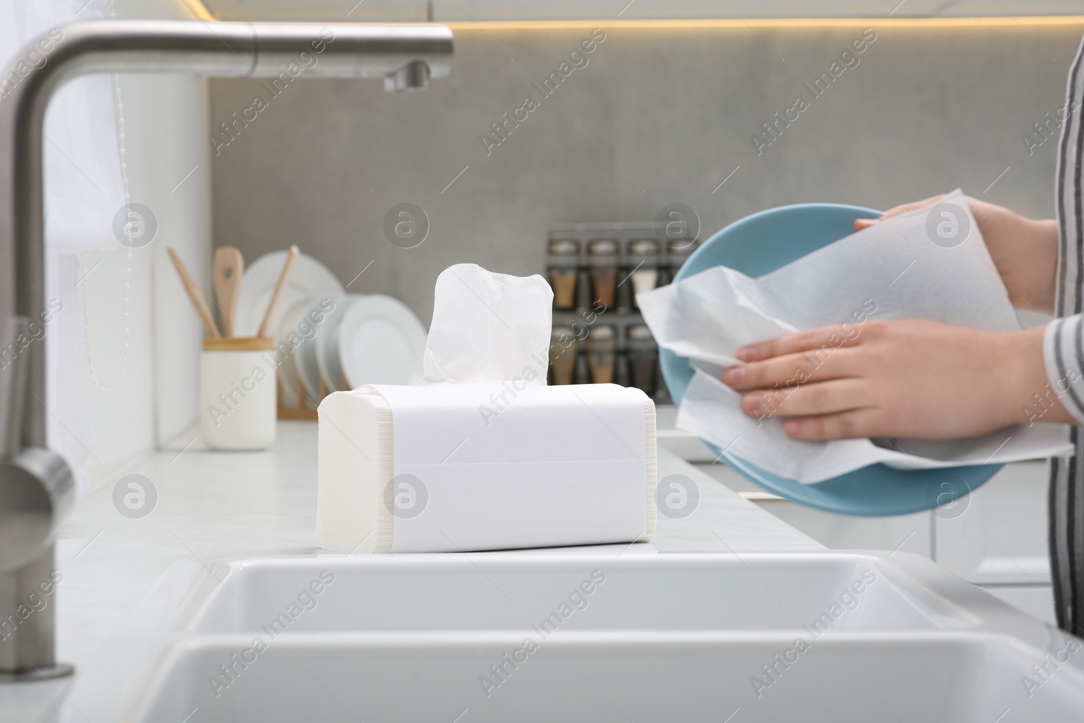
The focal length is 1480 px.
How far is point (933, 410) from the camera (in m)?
0.897
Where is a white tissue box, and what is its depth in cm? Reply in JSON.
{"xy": [486, 466], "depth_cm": 102.6}
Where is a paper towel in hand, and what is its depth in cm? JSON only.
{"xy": [845, 303], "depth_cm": 95.2}
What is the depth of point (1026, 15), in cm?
213.2
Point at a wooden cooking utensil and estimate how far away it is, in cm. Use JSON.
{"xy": [279, 288], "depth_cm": 167.2}
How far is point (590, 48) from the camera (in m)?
2.142
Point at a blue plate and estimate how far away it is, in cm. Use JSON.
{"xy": [775, 253], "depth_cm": 100.8}
